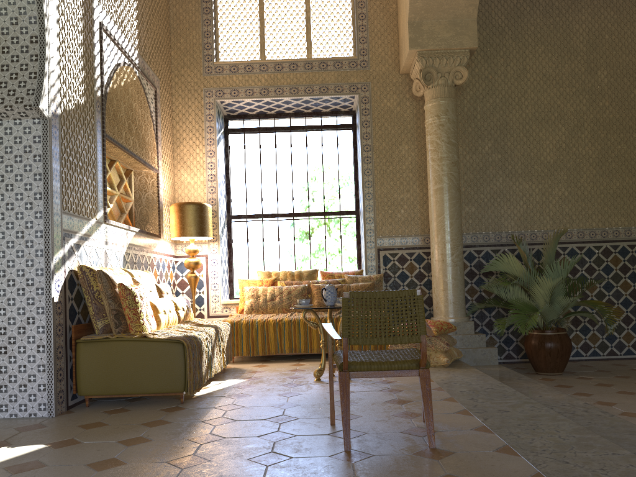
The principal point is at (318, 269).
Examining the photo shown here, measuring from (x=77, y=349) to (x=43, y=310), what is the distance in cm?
62

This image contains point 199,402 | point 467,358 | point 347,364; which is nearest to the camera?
point 347,364

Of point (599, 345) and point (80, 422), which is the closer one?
point (80, 422)

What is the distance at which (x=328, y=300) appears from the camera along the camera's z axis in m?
7.42

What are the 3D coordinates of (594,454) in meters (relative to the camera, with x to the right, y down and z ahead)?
(1.96, 1.31, 3.89)

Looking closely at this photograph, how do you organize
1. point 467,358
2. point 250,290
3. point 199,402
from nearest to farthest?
1. point 199,402
2. point 467,358
3. point 250,290

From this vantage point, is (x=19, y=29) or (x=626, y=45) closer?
(x=19, y=29)

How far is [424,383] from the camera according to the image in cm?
434

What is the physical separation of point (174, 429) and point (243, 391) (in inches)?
69.3

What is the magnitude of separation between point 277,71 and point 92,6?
14.2 feet

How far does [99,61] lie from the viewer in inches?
284

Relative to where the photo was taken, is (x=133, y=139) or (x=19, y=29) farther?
(x=133, y=139)

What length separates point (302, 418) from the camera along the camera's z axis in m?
5.25

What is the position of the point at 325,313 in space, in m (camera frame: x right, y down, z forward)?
(0.14, 0.78, 9.58)

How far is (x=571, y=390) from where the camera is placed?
7.88 meters

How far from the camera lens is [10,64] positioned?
5724mm

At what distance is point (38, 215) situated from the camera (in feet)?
18.7

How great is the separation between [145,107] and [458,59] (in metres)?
5.47

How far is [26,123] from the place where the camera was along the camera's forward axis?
5737 mm

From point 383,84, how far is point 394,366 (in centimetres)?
779

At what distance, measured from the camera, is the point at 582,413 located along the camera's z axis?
578 cm

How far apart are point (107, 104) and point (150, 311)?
117 inches

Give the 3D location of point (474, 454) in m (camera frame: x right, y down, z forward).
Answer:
(1.13, 1.34, 3.97)
